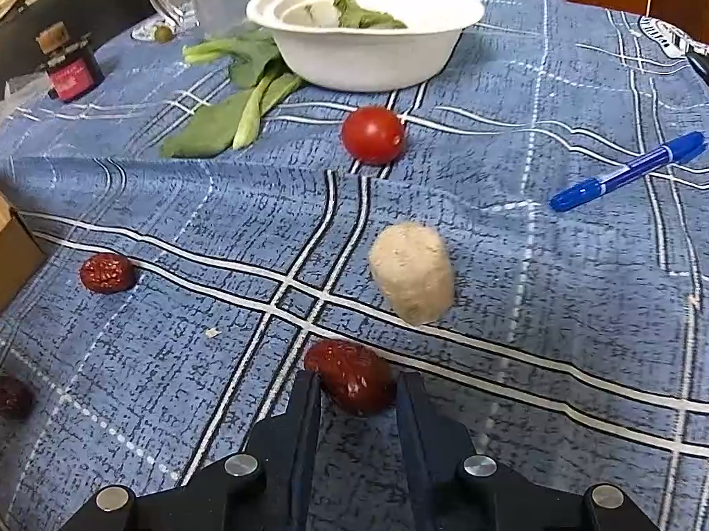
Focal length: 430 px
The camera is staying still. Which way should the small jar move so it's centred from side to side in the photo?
right
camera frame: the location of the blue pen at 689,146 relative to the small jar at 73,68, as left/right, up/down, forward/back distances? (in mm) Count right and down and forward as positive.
[494, 145, -161]
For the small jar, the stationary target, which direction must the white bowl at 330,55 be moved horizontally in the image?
left
